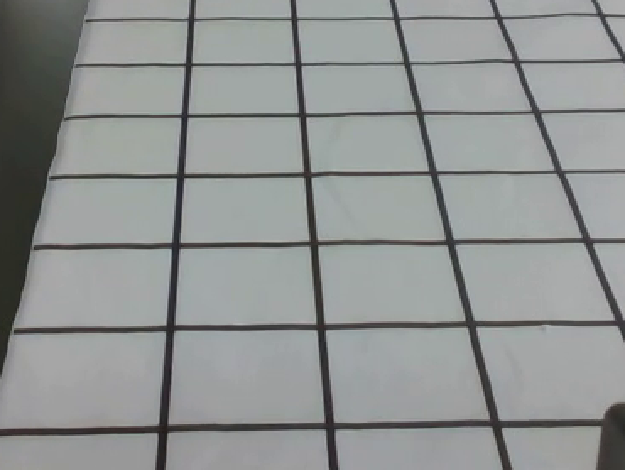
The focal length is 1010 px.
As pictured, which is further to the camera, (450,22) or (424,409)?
(450,22)

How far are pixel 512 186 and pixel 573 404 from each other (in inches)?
4.30

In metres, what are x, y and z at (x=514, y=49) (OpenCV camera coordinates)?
(0.096, -0.088, 0.483)

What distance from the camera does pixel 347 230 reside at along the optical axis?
381 millimetres

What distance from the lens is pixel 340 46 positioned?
484mm

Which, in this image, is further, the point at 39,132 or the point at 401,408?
the point at 39,132

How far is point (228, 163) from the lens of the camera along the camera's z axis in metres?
0.412

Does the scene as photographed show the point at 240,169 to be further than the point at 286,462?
Yes

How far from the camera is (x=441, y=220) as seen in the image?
38.6 centimetres

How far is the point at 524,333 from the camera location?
0.343m

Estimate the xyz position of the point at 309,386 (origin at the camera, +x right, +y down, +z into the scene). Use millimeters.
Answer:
(-1, 48, 324)

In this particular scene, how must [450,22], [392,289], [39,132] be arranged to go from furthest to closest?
[39,132], [450,22], [392,289]

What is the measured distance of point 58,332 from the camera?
1.111ft

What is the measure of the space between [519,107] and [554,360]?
0.487ft

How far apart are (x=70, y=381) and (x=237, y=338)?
0.056 m

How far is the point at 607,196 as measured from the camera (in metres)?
0.399

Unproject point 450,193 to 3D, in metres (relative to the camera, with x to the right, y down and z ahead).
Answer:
(0.054, -0.016, 0.399)

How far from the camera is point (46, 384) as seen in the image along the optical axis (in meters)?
0.322

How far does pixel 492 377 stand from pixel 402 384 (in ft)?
0.095

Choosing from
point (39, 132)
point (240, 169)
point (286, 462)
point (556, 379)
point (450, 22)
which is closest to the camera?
point (286, 462)

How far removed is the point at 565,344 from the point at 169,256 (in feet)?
0.466

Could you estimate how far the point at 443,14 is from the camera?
509 mm

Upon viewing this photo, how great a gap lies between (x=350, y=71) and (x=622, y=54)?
0.423ft
